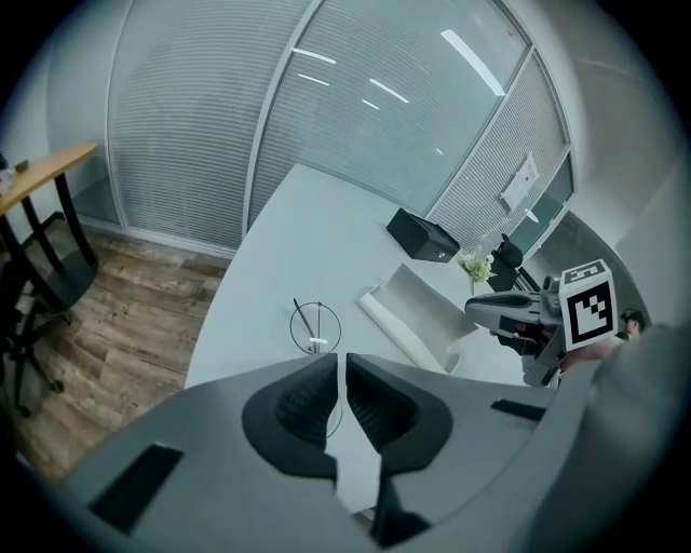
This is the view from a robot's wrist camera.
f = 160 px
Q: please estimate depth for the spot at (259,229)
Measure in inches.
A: 9.8 inches
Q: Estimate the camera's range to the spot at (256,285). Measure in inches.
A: 7.1 inches
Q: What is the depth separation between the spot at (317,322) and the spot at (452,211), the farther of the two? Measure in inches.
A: 36.0 inches
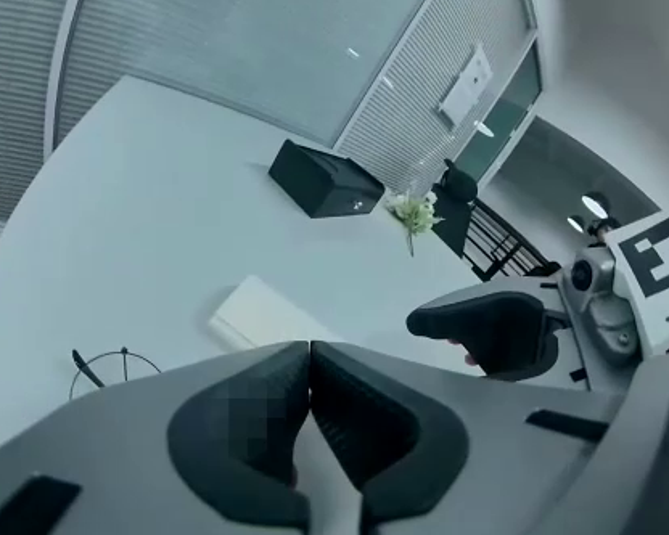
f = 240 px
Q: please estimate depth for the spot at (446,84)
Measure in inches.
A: 47.4 inches
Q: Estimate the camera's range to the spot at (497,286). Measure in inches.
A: 6.8 inches
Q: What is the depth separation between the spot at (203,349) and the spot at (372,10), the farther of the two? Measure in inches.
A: 19.6 inches
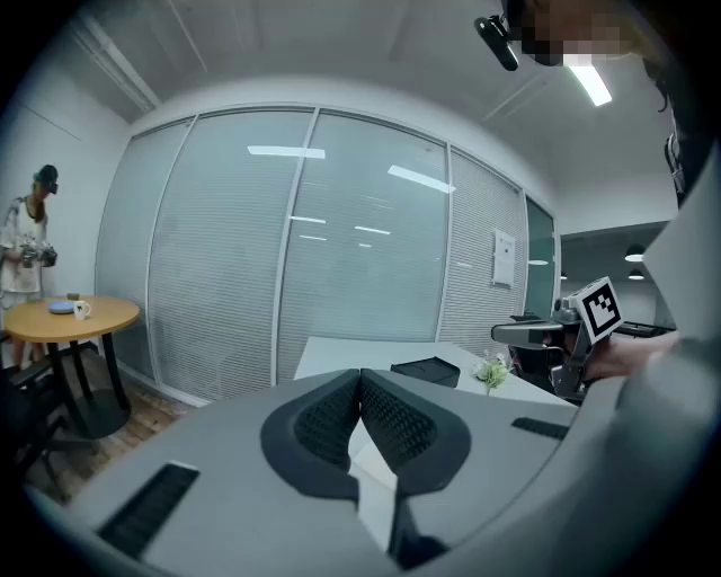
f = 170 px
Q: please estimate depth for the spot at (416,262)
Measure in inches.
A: 47.2 inches
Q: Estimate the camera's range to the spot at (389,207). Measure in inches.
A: 45.4 inches
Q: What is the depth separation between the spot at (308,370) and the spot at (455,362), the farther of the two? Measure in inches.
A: 8.7 inches
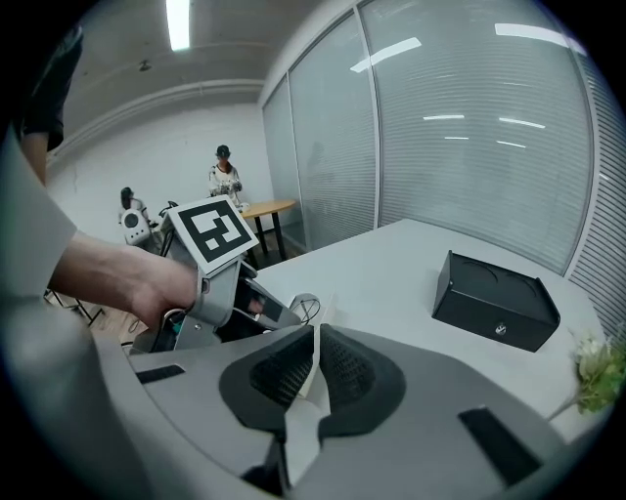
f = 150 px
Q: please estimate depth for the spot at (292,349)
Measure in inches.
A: 3.1 inches
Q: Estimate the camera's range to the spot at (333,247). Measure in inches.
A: 20.6 inches
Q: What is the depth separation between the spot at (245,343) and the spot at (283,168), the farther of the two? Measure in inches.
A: 81.4 inches
